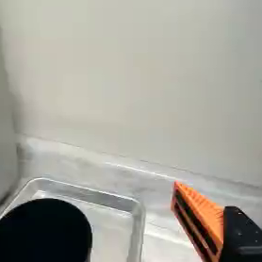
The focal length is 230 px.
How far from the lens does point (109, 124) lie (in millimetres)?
409

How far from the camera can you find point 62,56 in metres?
0.37

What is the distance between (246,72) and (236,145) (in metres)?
0.11

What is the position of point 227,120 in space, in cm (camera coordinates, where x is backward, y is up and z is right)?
(-37.6, 1.6, 13.9)

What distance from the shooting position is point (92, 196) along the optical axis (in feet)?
1.42

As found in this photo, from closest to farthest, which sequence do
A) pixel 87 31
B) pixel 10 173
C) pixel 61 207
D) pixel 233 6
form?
pixel 61 207 < pixel 233 6 < pixel 87 31 < pixel 10 173

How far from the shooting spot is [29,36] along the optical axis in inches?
14.10

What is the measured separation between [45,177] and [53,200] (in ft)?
0.85

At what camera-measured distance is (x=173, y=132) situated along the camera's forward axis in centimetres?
39.8

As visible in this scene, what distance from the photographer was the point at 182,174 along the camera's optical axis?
420 millimetres

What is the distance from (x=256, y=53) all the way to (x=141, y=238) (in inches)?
12.14

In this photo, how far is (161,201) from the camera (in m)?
0.43

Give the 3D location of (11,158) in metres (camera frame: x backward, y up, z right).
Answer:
(-0.376, -0.051, -0.216)

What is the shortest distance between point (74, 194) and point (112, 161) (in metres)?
0.10

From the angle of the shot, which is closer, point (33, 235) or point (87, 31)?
point (33, 235)

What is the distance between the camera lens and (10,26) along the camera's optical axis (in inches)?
13.96

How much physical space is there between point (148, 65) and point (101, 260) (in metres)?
0.30

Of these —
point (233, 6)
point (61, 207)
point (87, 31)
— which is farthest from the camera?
point (87, 31)

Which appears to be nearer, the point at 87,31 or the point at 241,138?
the point at 87,31

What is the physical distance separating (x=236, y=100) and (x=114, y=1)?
0.731 ft

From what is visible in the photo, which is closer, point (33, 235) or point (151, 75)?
point (33, 235)

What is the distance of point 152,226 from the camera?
42.4 cm

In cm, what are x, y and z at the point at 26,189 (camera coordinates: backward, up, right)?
(-41.9, -11.9, -20.8)
